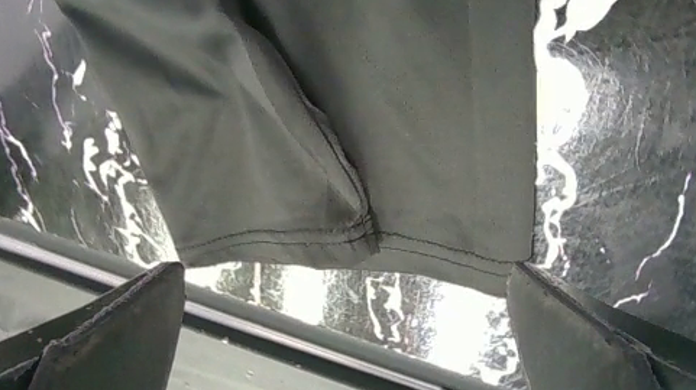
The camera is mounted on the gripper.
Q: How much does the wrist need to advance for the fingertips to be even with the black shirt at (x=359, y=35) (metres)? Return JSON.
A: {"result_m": 0.112}
